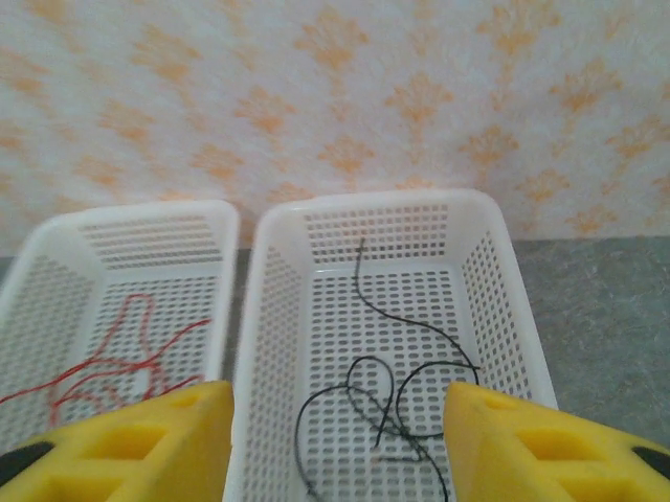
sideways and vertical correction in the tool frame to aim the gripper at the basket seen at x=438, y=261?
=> It's 0.123 m right and 0.168 m down in the gripper's frame.
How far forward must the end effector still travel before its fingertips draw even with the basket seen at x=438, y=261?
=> About 0.384 m.
